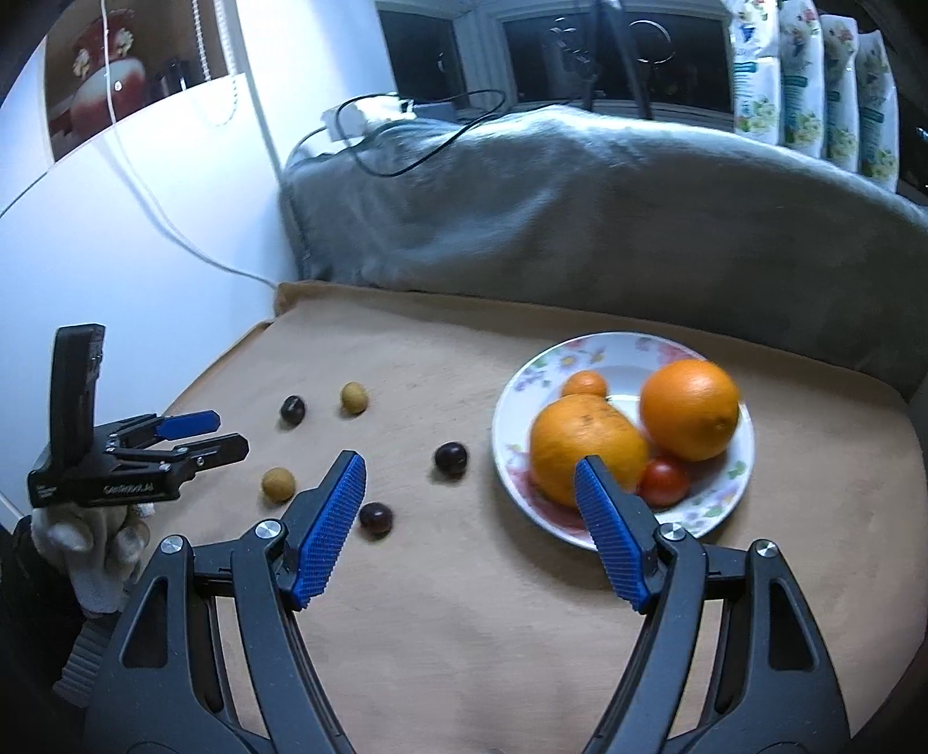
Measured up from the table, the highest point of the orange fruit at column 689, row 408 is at 68 mm.
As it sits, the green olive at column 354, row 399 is 16 mm tall.
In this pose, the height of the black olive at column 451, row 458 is 17 mm.
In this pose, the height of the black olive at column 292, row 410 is 15 mm.
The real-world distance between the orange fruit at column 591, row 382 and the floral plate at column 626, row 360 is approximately 54 mm.
